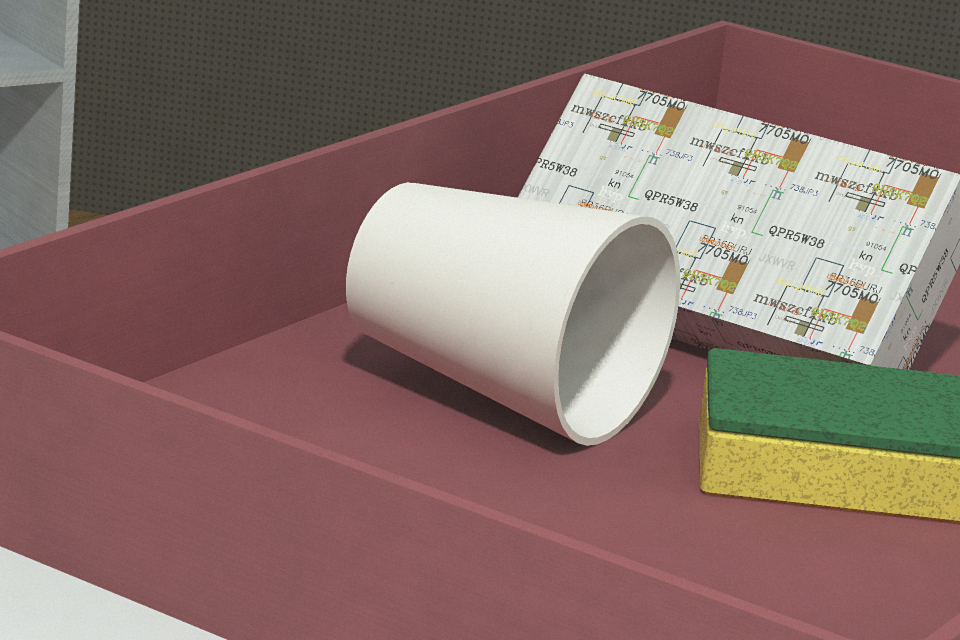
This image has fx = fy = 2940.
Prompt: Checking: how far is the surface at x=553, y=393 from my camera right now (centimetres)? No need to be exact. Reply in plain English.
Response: 110 cm, roughly.

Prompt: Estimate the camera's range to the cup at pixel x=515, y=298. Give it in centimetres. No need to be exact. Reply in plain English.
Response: It's roughly 110 cm from the lens.

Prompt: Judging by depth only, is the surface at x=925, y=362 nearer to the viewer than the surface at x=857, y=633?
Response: no

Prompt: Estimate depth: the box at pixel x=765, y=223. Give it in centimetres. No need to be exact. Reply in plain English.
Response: Estimated at 122 cm.

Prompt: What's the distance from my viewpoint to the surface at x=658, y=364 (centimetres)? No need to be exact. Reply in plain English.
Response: I'd estimate 116 cm.

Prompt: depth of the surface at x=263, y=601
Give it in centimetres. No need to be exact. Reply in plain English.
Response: Roughly 95 cm from the viewpoint.

